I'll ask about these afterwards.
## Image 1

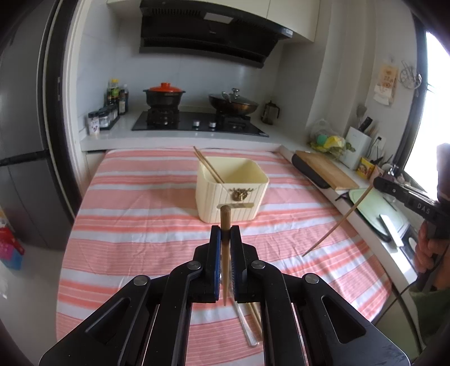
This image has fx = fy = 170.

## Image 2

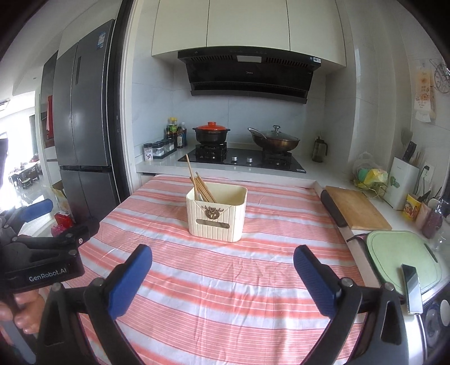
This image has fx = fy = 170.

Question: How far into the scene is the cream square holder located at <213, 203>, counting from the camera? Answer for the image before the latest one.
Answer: 15.7 inches.

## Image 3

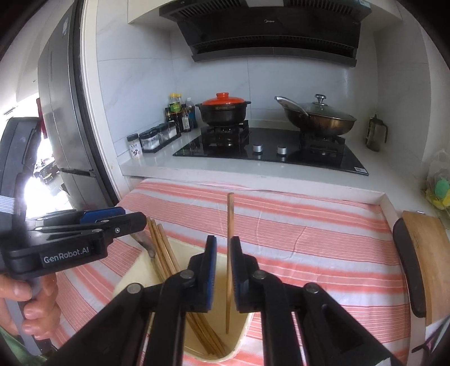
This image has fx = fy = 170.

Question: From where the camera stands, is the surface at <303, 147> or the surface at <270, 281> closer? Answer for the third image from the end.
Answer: The surface at <270, 281>.

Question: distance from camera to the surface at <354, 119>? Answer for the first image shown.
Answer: 33.3 inches.

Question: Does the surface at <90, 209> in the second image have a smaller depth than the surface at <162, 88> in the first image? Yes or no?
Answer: No.

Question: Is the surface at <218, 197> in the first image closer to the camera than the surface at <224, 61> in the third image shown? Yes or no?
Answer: Yes.

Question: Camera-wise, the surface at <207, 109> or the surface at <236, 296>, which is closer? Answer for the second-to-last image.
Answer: The surface at <236, 296>.

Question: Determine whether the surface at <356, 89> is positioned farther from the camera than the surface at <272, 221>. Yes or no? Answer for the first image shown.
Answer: Yes.

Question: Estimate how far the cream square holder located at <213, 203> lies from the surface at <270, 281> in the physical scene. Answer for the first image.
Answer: 13.4 inches.

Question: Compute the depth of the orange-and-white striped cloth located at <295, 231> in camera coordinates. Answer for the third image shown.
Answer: 14.8 inches.

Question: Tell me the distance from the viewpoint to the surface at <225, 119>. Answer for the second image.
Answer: 51.3 inches.

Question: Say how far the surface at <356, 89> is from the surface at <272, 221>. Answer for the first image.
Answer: 40.2 inches.

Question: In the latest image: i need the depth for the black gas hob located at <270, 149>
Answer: 24.9 inches.

